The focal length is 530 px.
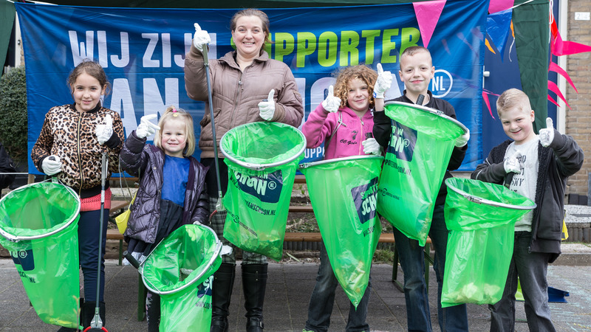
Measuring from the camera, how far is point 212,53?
403 centimetres

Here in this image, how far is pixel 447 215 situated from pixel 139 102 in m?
2.45

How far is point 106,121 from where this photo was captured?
3.03m

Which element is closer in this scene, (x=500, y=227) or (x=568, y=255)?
(x=500, y=227)

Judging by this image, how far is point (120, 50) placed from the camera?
3.97 meters

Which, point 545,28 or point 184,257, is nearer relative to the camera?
point 184,257

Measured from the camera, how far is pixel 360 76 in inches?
120

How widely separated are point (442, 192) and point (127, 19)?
102 inches

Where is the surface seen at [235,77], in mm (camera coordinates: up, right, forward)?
(520, -355, 3137)

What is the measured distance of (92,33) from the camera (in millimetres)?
3924

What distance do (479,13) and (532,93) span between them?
713mm

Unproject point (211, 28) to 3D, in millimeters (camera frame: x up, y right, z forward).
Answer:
(1036, -631, 4004)

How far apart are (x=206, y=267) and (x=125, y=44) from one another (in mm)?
2138

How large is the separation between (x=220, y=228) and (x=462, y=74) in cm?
216

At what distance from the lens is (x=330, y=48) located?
13.3 feet

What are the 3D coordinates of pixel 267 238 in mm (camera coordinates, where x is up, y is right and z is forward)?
(-369, -141, 2703)

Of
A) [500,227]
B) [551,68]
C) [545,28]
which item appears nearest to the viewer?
[500,227]

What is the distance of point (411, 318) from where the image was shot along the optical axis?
2908 mm

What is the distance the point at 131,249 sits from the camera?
9.64 feet

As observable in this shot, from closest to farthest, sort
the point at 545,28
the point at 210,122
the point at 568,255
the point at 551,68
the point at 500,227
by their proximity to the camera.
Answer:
the point at 500,227 → the point at 210,122 → the point at 545,28 → the point at 551,68 → the point at 568,255

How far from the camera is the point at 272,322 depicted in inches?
139

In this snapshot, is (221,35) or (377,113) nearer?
(377,113)

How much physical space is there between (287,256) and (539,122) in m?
2.75
